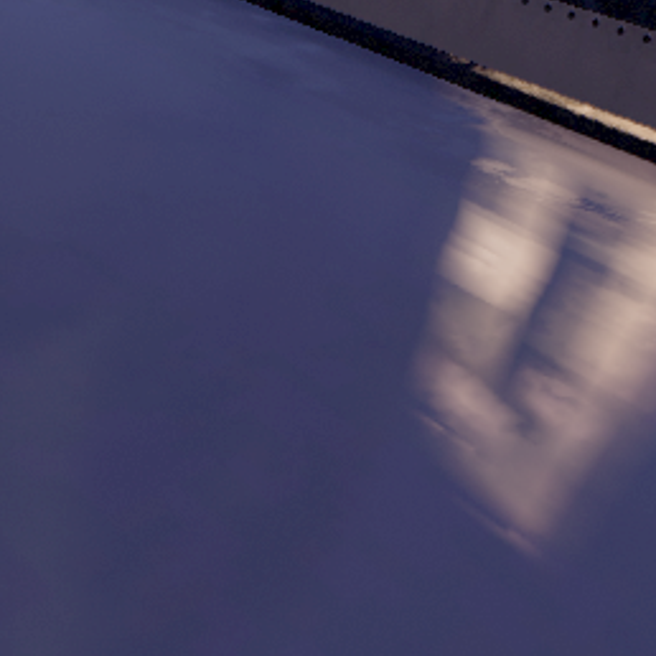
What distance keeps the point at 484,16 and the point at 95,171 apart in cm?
348

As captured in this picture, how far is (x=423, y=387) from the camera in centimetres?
57

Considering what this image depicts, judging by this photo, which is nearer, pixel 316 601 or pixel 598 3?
pixel 316 601

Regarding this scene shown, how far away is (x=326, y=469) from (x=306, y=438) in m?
0.03

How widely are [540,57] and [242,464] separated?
12.0 ft

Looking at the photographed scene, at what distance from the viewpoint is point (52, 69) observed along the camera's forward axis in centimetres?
106

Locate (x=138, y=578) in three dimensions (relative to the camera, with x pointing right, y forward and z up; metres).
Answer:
(-0.09, 0.39, -0.13)

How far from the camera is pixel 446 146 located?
40.9 inches

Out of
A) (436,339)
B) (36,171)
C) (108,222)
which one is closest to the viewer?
(436,339)

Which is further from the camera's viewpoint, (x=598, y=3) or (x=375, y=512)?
(x=598, y=3)

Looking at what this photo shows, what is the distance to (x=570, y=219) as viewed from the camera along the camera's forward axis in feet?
2.92

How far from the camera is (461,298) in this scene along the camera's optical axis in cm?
70

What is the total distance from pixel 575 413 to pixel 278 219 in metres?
0.34

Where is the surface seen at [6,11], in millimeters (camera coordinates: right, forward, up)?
(-472, 1263, 456)

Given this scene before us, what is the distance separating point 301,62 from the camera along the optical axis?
4.18 feet

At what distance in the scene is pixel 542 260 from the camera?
2.59ft

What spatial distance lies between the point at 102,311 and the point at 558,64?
351 cm

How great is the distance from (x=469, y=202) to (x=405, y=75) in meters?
0.49

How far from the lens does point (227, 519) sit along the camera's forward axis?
1.43ft

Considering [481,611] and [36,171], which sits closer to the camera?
[481,611]

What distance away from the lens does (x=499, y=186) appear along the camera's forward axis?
37.2 inches

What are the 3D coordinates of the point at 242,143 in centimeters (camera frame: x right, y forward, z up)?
(-9, 94, 20)

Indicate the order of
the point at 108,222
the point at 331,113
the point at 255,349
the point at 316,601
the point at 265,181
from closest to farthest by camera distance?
the point at 316,601, the point at 255,349, the point at 108,222, the point at 265,181, the point at 331,113
